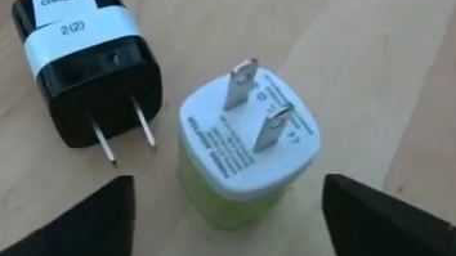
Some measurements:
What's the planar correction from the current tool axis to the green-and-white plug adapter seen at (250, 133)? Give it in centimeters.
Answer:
Move 0.4 centimeters to the right and 1.9 centimeters up to align with the green-and-white plug adapter seen at (250, 133).
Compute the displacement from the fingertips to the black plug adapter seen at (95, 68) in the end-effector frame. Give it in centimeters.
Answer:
The fingertips need to go 3.5 centimeters to the left, 3.0 centimeters up and 1.1 centimeters forward.
